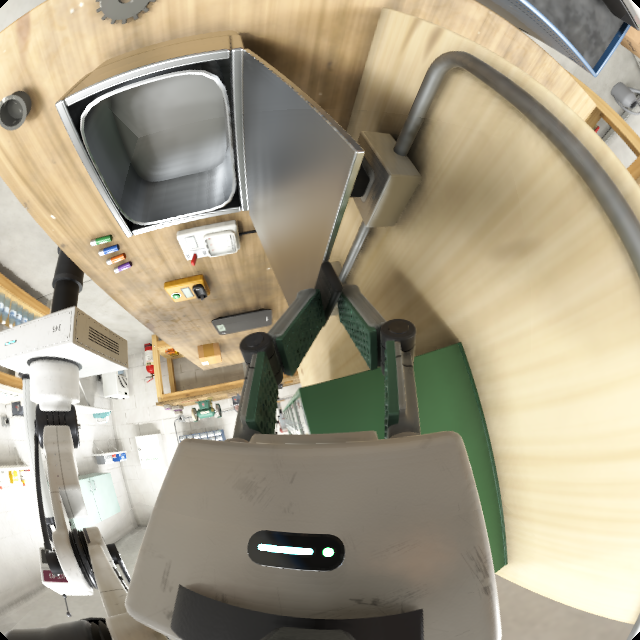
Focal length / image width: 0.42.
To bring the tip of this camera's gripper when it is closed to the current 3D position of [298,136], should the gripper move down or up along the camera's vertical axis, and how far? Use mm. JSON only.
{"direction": "up", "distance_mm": 83}

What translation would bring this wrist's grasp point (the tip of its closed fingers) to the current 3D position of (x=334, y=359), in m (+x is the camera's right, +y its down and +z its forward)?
(0.033, 0.110, 0.552)

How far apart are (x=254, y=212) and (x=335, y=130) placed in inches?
8.21

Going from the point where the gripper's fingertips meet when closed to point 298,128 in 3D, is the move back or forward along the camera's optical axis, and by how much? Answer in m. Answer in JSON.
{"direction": "back", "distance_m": 0.054}

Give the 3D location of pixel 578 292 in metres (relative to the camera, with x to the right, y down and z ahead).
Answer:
(0.159, -0.017, 0.111)

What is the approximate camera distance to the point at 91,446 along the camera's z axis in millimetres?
2216

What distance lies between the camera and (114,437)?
281.4 centimetres

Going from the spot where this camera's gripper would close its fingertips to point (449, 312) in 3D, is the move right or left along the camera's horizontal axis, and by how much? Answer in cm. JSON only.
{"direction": "right", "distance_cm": 12.2}

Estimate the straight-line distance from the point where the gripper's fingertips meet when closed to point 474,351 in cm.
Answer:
15.3

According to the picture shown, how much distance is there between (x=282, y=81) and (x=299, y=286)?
0.464 feet

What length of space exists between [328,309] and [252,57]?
7.08 inches

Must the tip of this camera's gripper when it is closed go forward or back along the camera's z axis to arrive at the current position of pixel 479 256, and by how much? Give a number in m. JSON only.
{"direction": "forward", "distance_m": 0.034}

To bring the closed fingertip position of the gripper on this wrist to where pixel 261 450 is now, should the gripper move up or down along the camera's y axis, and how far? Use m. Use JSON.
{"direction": "down", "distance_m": 0.037}

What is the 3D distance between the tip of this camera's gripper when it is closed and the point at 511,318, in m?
0.142

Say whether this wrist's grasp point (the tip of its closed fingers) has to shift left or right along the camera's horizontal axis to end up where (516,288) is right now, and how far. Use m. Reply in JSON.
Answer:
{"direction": "right", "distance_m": 0.139}

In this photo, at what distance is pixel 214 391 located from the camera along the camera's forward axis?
9.242 ft

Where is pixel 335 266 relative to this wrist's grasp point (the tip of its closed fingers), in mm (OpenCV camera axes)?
(24, -100, 360)

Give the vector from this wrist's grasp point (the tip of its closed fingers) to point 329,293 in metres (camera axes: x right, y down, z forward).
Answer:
(-0.001, -0.010, -0.013)

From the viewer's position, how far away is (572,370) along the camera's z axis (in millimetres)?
120

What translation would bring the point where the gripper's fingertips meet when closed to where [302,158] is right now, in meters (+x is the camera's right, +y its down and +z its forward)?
(-0.014, -0.073, -0.044)
